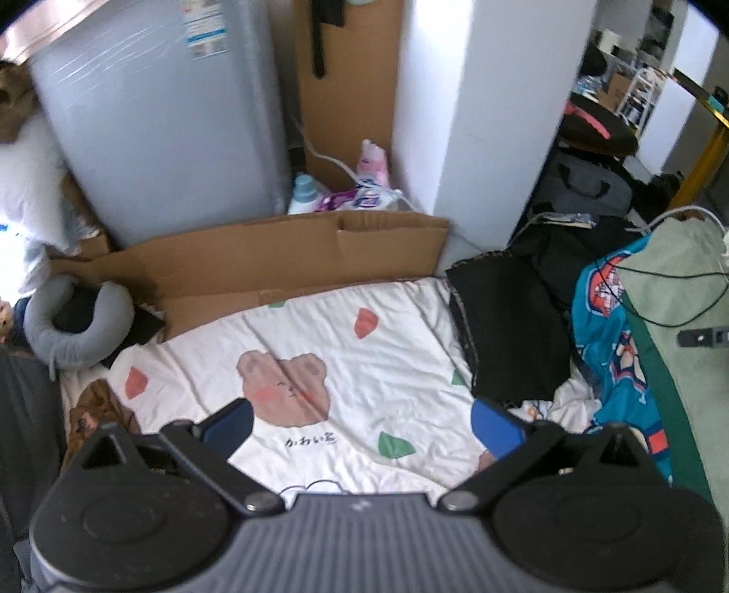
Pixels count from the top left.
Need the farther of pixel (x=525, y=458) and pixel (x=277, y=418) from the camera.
pixel (x=277, y=418)
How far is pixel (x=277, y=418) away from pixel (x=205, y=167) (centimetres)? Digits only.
49.7
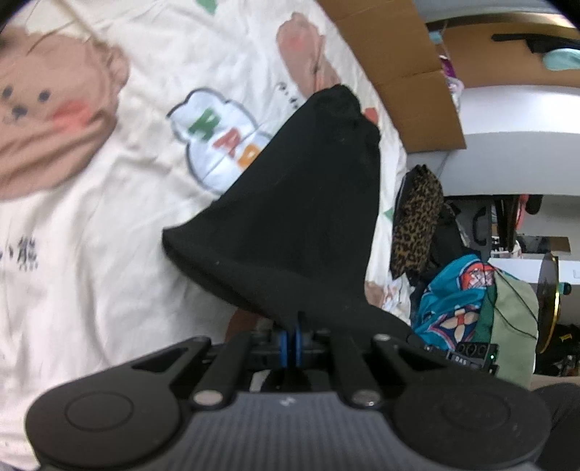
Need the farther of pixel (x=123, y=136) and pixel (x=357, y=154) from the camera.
pixel (x=357, y=154)
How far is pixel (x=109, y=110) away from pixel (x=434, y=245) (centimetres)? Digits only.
81.7
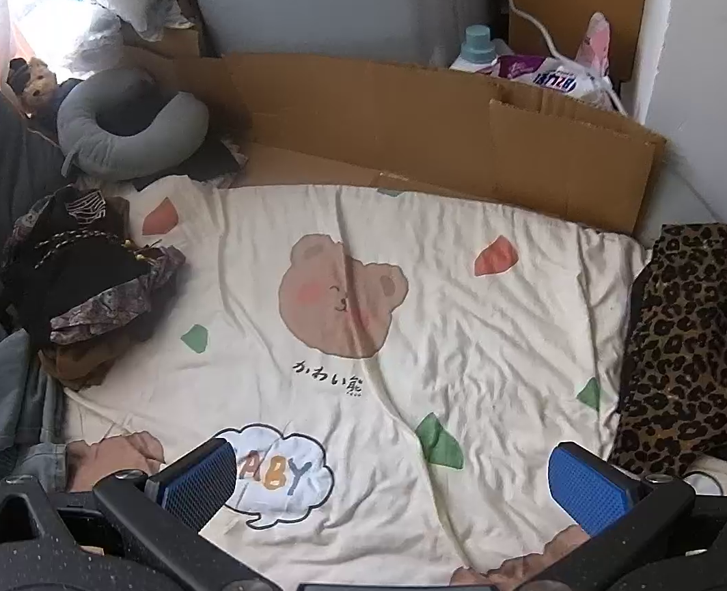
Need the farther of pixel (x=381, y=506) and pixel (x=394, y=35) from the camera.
pixel (x=394, y=35)
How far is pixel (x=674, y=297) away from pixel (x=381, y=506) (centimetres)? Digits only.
42.5
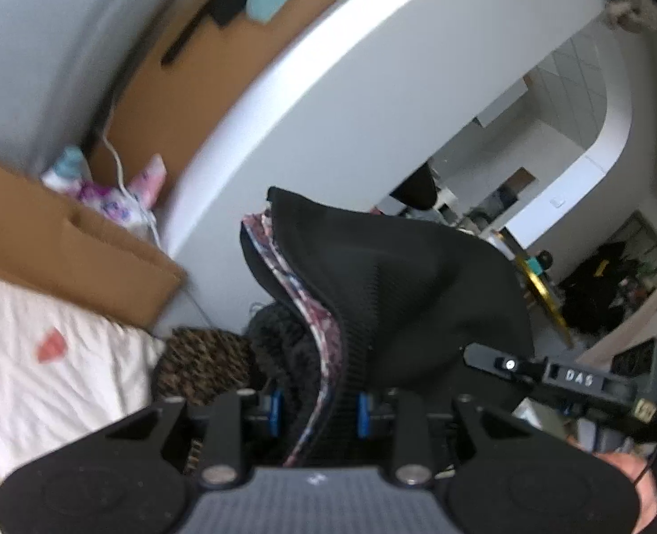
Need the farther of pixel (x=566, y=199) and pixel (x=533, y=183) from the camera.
pixel (x=533, y=183)
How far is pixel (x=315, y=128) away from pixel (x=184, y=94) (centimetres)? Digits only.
35.6
